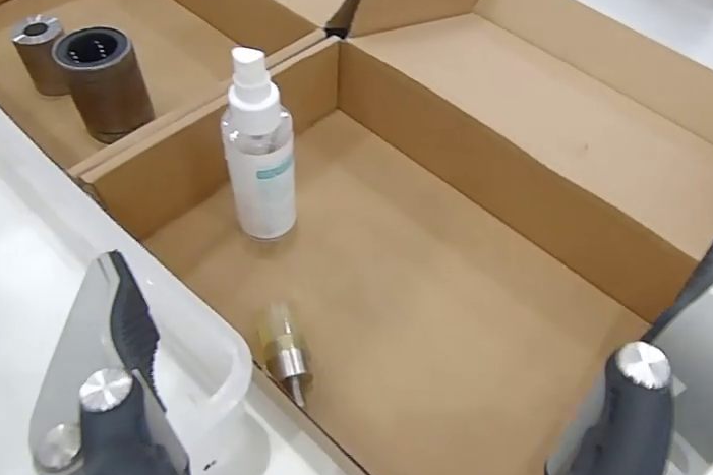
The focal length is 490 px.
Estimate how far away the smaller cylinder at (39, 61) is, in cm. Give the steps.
Real size ≈ 5.9 cm
Edges: (36, 16), (42, 94)
Apparent size = √((42 − 36)² + (94 − 16)²) = 78 px
Depth = focal length × real size / apparent size = 490 × 5.9 / 78 = 37.1 cm
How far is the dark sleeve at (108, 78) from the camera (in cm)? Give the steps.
Real size ≈ 5.1 cm
Edges: (72, 97), (139, 62)
Apparent size = √((139 − 72)² + (97 − 62)²) = 76 px
Depth = focal length × real size / apparent size = 490 × 5.1 / 76 = 32.9 cm
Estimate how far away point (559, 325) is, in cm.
32.8
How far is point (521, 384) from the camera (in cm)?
30.0
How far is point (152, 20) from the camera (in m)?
0.461
